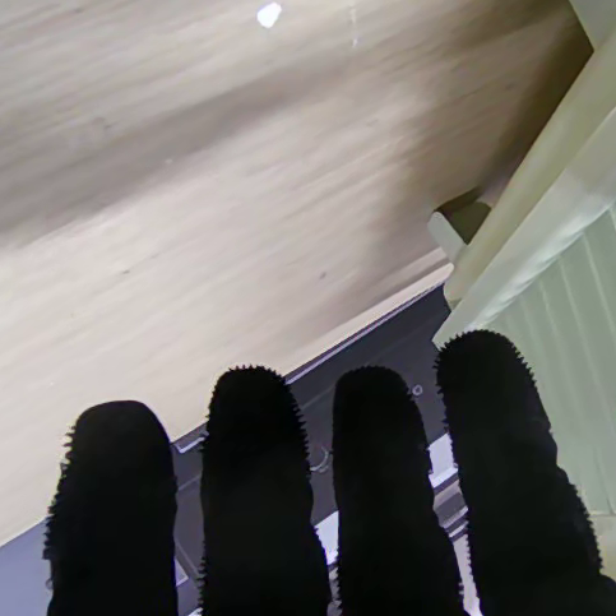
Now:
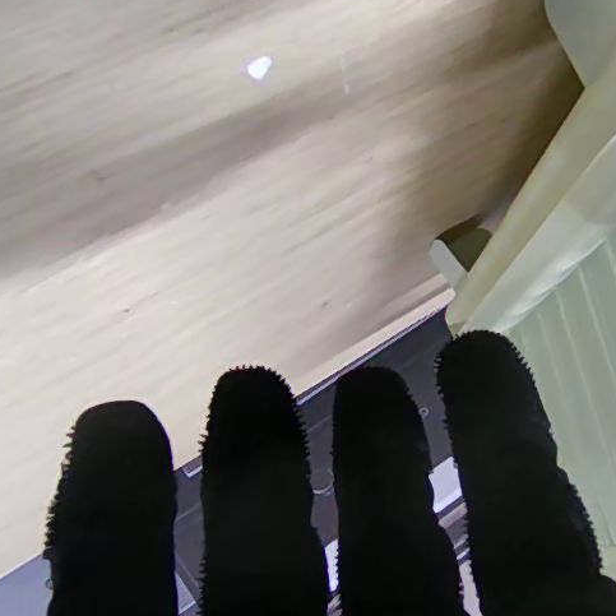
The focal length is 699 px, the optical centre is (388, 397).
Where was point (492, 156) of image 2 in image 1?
[495, 125]
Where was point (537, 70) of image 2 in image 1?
[546, 31]
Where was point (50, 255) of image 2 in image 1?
[53, 206]
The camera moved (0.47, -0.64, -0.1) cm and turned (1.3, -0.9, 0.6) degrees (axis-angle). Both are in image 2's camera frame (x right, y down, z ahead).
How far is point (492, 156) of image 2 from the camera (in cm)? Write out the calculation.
In image 1: (495, 125)
Lens distortion: small
With the camera's turn undone = (495, 125) rotated by (-1.3, 0.9, -0.6) degrees = (503, 141)
Shift in y = 141 − 156 = -15 px
Pixels from centre = 141 − 397 = -256 px
Depth = (focal length × move down − pixels from centre × move ahead) / shift = (699 × (-0.64) − (-256) × (-0.1)) / (-15) = (-447.36 − 25.6) / (-15) = -472.96 / (-15) = 31.5 cm
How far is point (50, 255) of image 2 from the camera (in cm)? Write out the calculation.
In image 1: (53, 206)
Lens distortion: small
With the camera's turn undone = (53, 206) rotated by (-1.3, 0.9, -0.6) degrees = (66, 228)
Shift in y = 228 − 255 = -27 px
Pixels from centre = 228 − 397 = -169 px
Depth = (focal length × move down − pixels from centre × move ahead) / shift = (699 × (-0.64) − (-169) × (-0.1)) / (-27) = (-447.36 − 16.9) / (-27) = -464.26 / (-27) = 17.2 cm
